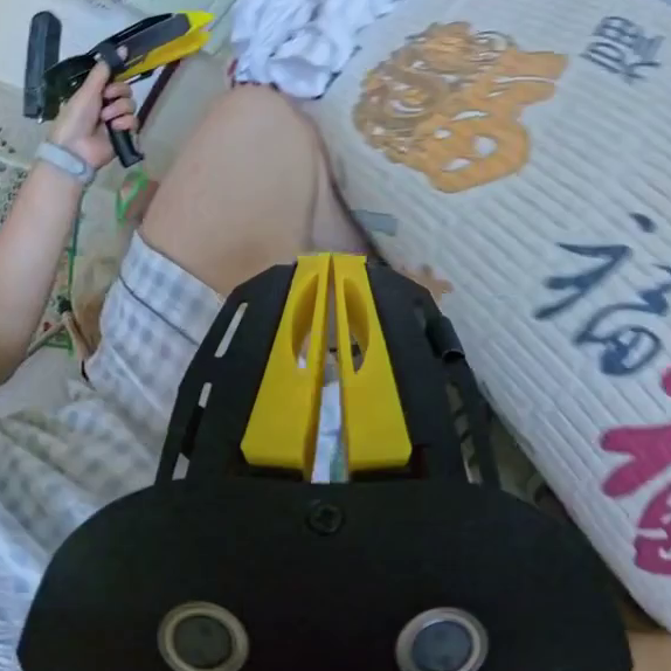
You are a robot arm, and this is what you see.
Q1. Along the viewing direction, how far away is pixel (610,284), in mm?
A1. 170 millimeters.

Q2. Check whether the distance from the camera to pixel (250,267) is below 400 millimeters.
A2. Yes.

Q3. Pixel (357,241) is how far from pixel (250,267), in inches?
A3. 5.8 inches.

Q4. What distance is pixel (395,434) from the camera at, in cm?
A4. 6.8 centimeters.

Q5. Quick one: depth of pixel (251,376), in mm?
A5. 77 millimeters.

